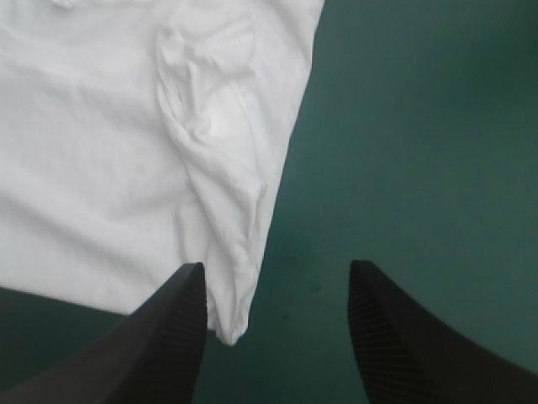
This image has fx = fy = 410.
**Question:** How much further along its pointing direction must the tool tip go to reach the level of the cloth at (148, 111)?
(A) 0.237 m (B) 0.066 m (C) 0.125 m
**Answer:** A

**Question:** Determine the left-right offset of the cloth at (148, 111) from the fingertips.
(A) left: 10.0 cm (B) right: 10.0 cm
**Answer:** A

